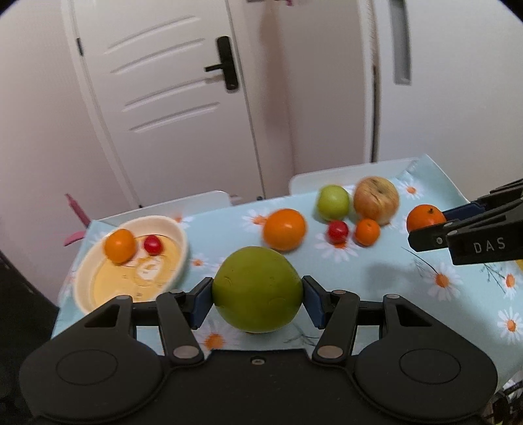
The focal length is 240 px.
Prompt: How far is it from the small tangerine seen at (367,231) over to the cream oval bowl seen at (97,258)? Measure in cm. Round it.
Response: About 42 cm.

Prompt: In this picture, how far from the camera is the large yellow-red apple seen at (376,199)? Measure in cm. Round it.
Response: Around 30 cm.

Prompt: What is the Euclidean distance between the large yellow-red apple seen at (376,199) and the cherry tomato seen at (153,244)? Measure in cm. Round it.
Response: Somewhere around 33 cm.

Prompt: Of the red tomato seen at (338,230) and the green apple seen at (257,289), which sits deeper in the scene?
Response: The red tomato is further.

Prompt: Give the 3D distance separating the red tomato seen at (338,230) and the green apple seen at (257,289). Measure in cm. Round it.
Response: approx 22 cm

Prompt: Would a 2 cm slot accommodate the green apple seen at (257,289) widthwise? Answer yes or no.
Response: No.

